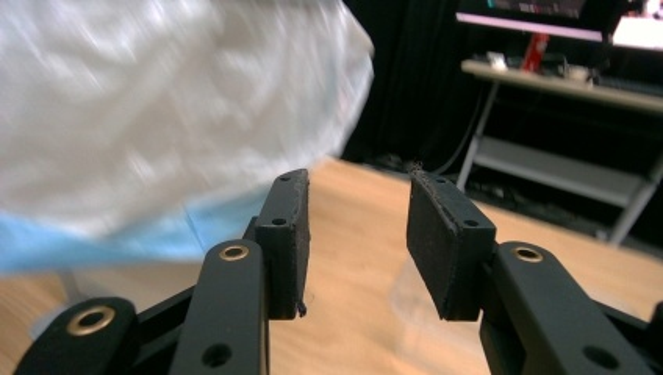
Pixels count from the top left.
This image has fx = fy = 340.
the camera and the spot at x=426, y=178 more than 7 centimeters apart? (Y/N)
Y
How far do you reckon the spot at x=252, y=108 is from the spot at x=424, y=146?
roughly 204.1 centimeters
I'm trying to figure out if the spot at x=58, y=33 or the spot at x=44, y=294 is closer to the camera. Which?
Looks like the spot at x=58, y=33.
How far back from the lens is the spot at x=424, y=146?
209.7 centimeters.
From the camera's viewpoint, is the spot at x=36, y=335 closer in than the spot at x=252, y=108? (Y/N)
N
